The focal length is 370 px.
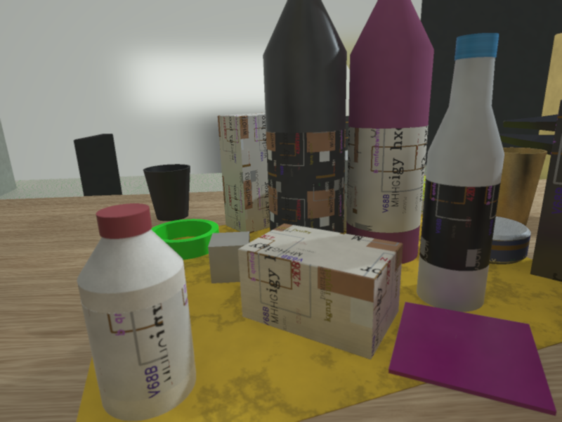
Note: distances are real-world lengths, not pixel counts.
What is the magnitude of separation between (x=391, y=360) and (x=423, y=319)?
6.5cm

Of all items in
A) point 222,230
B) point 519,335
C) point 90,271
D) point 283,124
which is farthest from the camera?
point 222,230

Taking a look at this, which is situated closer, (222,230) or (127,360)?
(127,360)

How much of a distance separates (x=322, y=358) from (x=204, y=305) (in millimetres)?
133

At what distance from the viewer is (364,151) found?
0.41 metres

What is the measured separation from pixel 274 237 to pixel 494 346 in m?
0.19

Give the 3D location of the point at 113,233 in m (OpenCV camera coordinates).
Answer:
(-0.096, 0.013, 0.213)

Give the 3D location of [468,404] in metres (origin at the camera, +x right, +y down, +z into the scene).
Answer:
(0.119, 0.122, 0.237)

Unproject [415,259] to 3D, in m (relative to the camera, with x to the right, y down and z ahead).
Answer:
(0.161, 0.058, 0.447)

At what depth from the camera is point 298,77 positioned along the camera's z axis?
1.178ft

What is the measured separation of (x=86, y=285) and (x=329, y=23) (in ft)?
1.04

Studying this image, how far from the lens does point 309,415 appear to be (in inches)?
9.10

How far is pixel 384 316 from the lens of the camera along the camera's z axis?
29.6cm

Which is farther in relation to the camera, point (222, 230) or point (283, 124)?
point (222, 230)

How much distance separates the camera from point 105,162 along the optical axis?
1572 mm

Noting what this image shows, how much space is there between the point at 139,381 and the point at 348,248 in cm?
18.0

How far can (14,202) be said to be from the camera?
782 mm

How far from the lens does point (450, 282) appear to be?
0.33 meters

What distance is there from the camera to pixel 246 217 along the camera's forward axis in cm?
54.1

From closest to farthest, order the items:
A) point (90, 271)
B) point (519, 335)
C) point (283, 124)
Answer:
point (90, 271)
point (519, 335)
point (283, 124)

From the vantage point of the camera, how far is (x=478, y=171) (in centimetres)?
29.9

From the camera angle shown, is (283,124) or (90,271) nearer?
(90,271)

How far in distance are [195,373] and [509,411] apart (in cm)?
20.5
